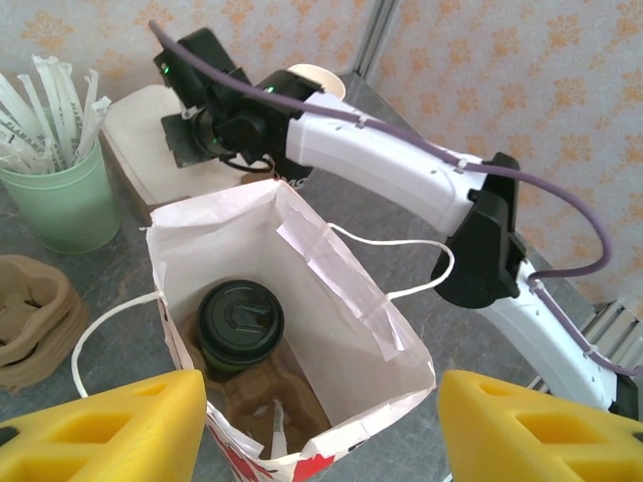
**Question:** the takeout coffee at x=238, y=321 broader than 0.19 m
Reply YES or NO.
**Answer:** NO

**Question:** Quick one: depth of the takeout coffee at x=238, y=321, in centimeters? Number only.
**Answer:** 38.9

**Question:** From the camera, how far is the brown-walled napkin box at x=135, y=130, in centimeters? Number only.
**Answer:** 60.5

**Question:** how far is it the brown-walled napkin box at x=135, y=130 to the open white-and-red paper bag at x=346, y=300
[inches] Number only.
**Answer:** 18.2

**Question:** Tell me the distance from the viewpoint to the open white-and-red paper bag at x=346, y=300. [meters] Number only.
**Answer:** 0.338

